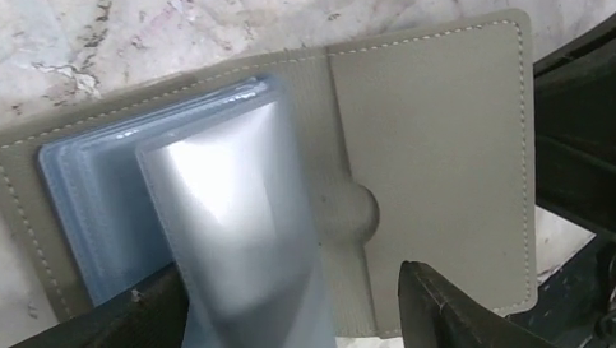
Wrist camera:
Question: Please tell me the depth of the spot at (559, 66) as seen from the camera. Answer in a sentence.
Answer: Seen from the camera, the spot at (559, 66) lies at a depth of 7.2 inches.

Question: i need the depth for the spot at (492, 17)
Answer in a sentence.
Answer: The spot at (492, 17) lies at roughly 6.0 inches from the camera.

Question: Please tell me the depth of the stitched taupe card holder seen at (438, 147) as seen from the camera. Answer in a sentence.
Answer: Along the camera's viewing axis, the stitched taupe card holder seen at (438, 147) is 6.5 inches out.

